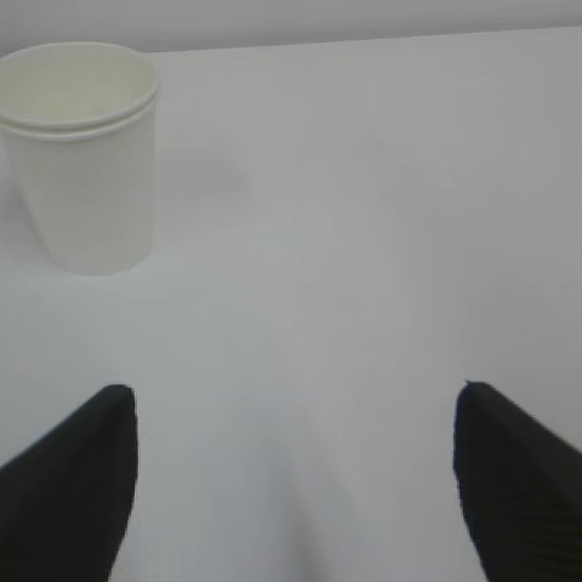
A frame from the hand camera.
How long does the paper cup seen at 78,159 measure from end to end?
[a] 0.10 m [b] 0.15 m
a

Give me the depth of the paper cup seen at 78,159.
[a] 0.42 m [b] 0.24 m
b

